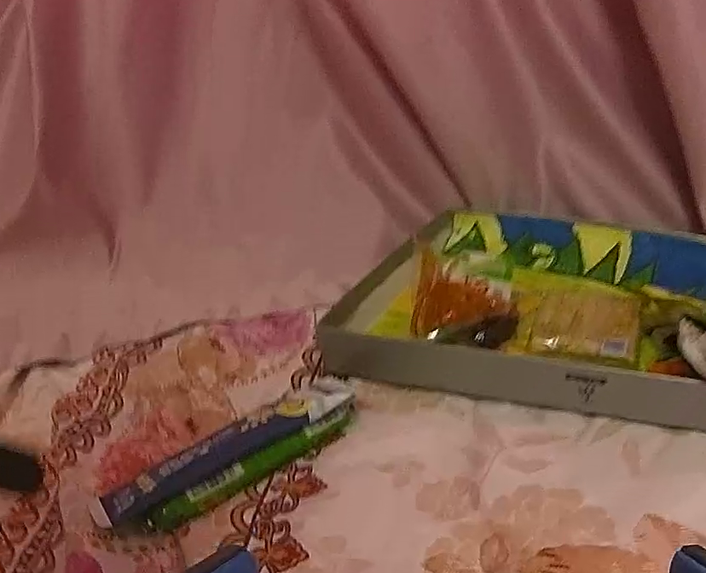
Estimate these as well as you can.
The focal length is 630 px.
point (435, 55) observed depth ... 55 centimeters
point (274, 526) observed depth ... 31 centimeters
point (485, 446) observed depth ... 35 centimeters
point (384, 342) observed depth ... 41 centimeters
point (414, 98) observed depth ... 57 centimeters
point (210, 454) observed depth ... 35 centimeters
